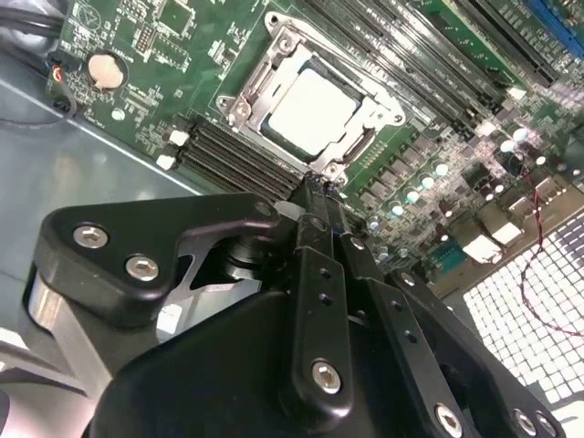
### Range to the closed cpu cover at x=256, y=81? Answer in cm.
The closed cpu cover at x=256, y=81 sits about 21.0cm away.

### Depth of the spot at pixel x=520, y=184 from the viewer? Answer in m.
About 0.244m.

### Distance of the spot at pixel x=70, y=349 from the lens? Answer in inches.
Roughly 2.7in from the viewpoint.

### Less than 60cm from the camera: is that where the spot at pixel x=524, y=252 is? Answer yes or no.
yes

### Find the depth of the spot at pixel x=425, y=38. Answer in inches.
Approximately 7.7in.

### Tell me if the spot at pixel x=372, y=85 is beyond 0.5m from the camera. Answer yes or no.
no

